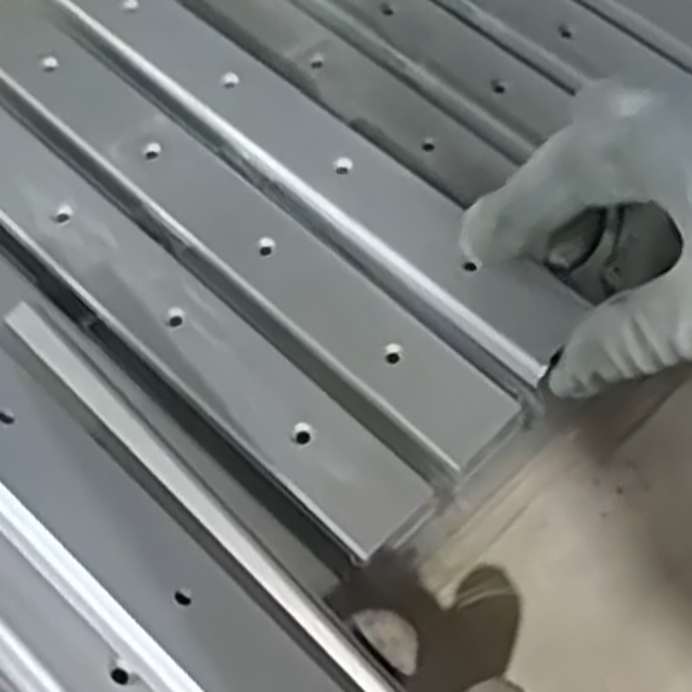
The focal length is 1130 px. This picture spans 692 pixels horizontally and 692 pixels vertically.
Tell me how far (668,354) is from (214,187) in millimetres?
164

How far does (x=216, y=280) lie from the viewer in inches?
14.68

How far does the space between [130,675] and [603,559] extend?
16.2 cm

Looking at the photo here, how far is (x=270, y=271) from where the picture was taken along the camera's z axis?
1.223 ft

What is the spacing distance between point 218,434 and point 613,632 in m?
0.136

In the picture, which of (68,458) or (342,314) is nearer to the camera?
(68,458)

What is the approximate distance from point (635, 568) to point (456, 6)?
229mm

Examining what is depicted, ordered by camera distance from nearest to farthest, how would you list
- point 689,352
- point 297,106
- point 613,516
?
point 689,352 < point 613,516 < point 297,106

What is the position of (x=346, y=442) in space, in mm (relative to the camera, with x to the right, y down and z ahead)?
(0, 29, 343)

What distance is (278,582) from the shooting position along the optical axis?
0.284 metres

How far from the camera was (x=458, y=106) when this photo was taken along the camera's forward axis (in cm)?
41.9

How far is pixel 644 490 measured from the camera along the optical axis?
1.189ft

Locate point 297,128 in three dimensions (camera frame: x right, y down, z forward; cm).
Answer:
(-1.7, -7.6, 39.5)

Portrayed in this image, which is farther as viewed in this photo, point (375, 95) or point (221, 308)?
point (375, 95)

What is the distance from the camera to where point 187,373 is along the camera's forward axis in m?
0.357

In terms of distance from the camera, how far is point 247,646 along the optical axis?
0.262m

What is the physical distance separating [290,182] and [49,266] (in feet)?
0.277

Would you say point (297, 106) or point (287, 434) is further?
point (297, 106)

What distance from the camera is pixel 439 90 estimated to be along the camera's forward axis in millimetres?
422

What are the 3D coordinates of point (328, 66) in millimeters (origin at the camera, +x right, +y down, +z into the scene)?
(-6, -106, 431)

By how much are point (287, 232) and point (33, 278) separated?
8.4 centimetres

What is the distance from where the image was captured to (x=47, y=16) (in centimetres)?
43.1

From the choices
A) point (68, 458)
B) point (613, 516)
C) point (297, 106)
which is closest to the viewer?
point (68, 458)
